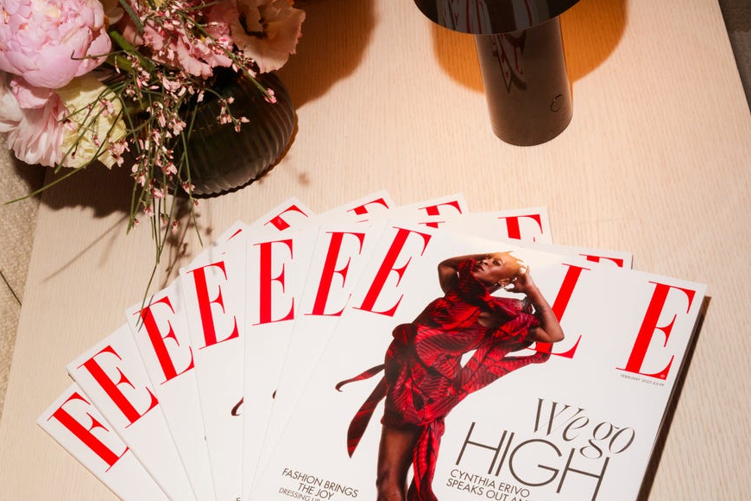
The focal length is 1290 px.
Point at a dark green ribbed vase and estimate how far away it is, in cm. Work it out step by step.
Pixel: (243, 145)
Opposite edges: (193, 196), (280, 80)
Span in the image = sqrt((280 - 193)**2 + (196 - 80)**2) = 145 px
True span ~ 10.3 cm
Distance from the camera = focal length * true span / span in the image = 1290 * 10.3 / 145 = 91.6 cm
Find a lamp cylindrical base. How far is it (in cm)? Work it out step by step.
Pixel: (526, 83)
Opposite edges: (520, 32), (533, 144)
Span in the image = sqrt((533 - 520)**2 + (144 - 32)**2) = 113 px
True span ~ 7.6 cm
Distance from the camera = focal length * true span / span in the image = 1290 * 7.6 / 113 = 86.8 cm
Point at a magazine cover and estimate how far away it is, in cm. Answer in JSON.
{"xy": [468, 459], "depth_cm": 77.0}
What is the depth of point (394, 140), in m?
0.95
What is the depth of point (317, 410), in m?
0.81
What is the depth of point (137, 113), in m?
0.88
